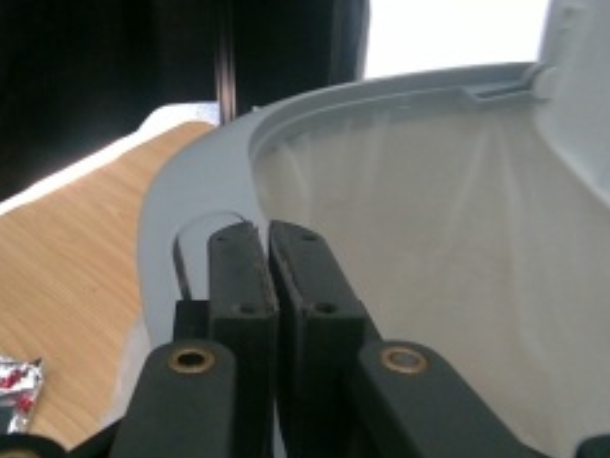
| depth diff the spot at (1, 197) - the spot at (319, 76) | -46 cm |
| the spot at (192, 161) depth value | 19 cm |
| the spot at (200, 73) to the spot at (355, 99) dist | 156 cm |
